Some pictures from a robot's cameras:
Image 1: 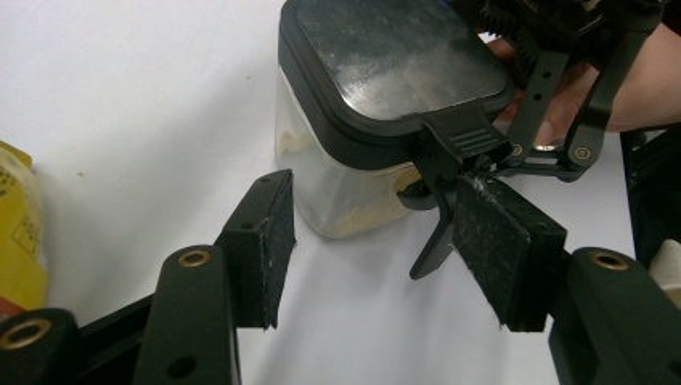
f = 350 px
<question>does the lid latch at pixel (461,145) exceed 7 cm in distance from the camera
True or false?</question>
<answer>true</answer>
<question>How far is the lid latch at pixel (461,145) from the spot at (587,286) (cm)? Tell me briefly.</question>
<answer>They're about 5 cm apart.</answer>
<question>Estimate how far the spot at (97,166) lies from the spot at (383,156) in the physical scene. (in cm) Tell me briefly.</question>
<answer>That's roughly 15 cm.</answer>
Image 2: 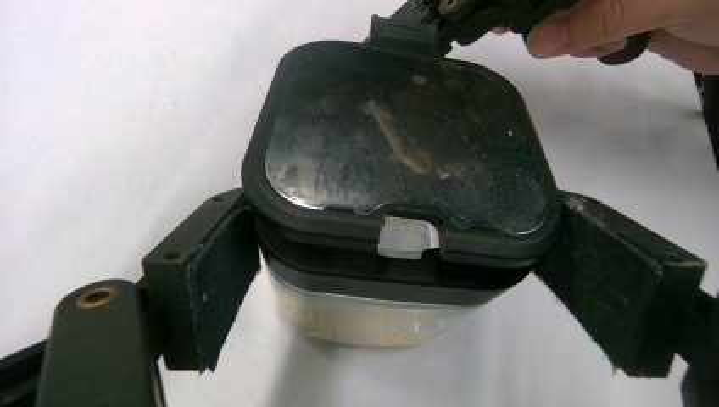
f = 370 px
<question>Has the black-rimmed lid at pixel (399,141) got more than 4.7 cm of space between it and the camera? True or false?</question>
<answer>true</answer>
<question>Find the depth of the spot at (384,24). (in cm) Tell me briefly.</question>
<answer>Maybe 13 cm.</answer>
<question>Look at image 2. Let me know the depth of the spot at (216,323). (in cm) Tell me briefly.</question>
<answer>Estimated at 8 cm.</answer>
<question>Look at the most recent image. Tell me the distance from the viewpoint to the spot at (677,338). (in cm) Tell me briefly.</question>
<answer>Looks like 7 cm.</answer>
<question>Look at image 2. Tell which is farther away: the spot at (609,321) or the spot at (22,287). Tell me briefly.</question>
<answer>The spot at (22,287) is further away.</answer>
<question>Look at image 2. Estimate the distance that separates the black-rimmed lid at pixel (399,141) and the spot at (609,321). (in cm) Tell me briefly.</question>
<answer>About 6 cm apart.</answer>
